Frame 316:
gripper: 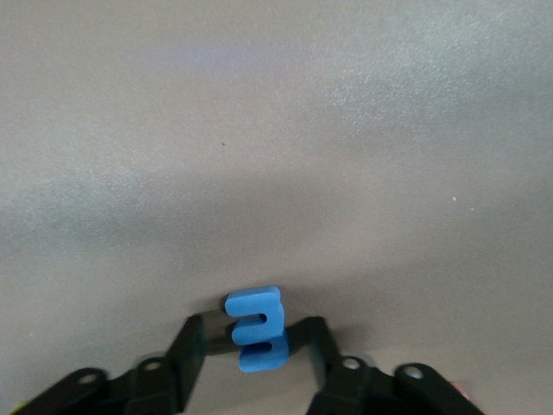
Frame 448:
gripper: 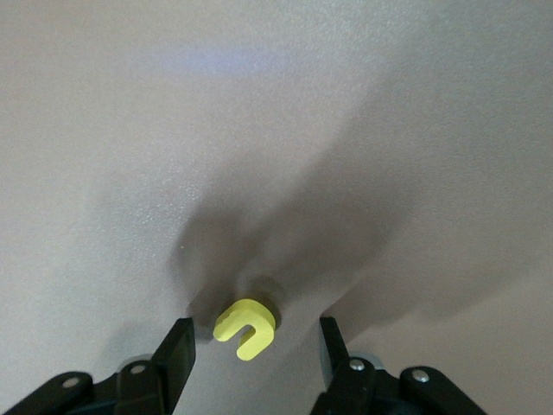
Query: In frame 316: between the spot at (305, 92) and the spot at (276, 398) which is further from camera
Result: The spot at (276, 398)
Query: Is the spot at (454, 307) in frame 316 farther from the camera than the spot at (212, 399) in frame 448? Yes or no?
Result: No
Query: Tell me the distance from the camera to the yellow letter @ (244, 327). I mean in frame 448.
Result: About 15.7cm
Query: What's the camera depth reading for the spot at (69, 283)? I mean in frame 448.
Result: About 15.6cm
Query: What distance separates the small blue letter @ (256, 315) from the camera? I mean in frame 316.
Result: About 15.3cm
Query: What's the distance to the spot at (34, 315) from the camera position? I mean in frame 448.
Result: About 16.3cm
